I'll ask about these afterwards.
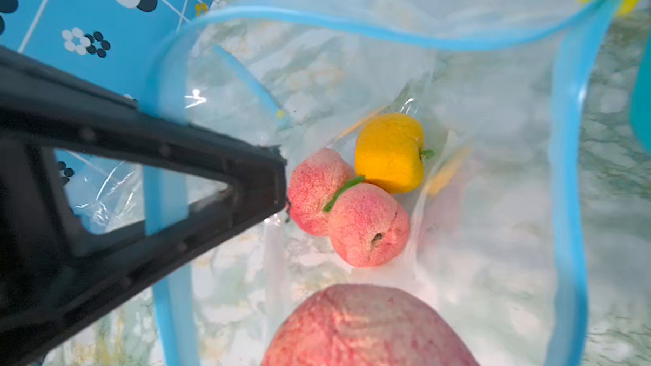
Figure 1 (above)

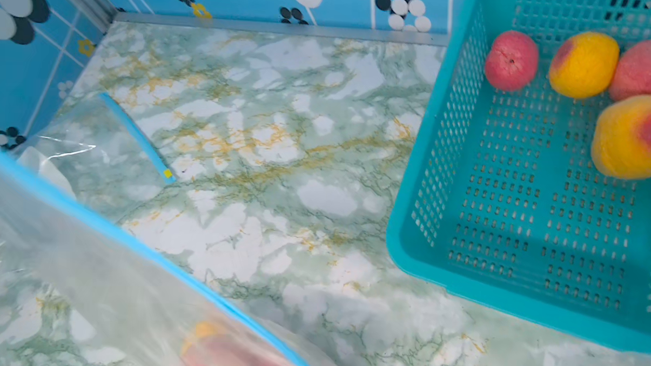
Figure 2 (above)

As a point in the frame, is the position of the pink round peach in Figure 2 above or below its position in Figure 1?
above
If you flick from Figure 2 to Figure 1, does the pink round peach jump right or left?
left
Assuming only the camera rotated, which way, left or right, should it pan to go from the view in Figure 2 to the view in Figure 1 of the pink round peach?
right
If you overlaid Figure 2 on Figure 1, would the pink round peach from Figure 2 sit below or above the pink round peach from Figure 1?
above
